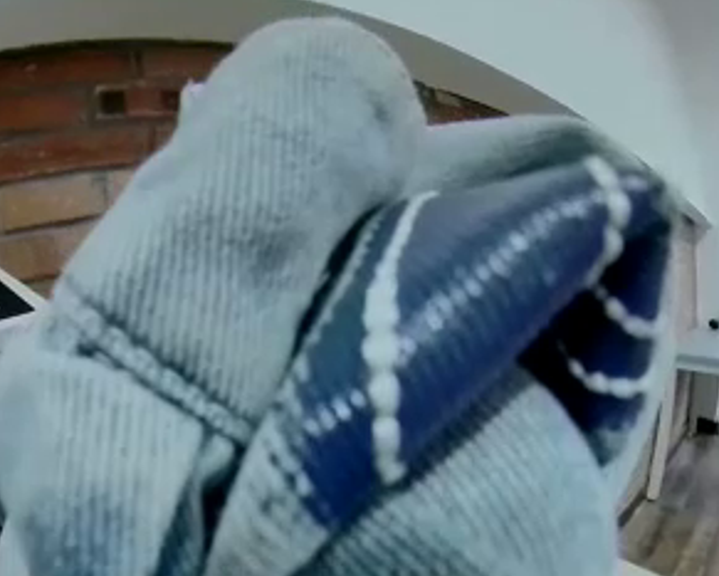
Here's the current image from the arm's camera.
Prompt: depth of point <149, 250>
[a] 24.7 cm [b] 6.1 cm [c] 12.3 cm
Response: b

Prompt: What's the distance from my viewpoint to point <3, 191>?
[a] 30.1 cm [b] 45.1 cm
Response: a

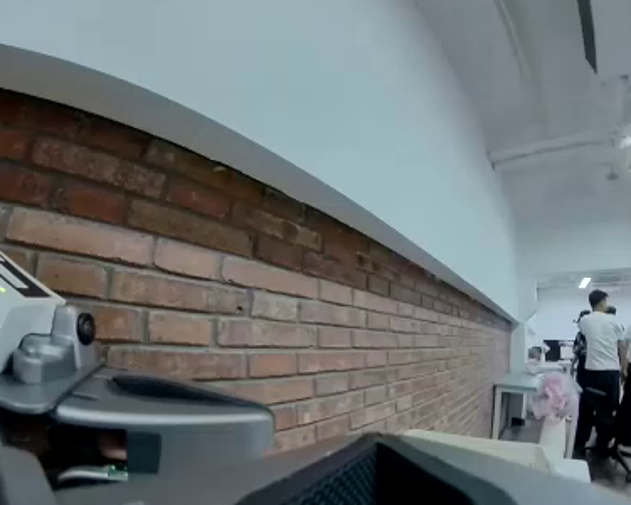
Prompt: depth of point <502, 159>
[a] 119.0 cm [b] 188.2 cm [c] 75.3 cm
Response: b

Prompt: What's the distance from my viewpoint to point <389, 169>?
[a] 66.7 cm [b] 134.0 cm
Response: a

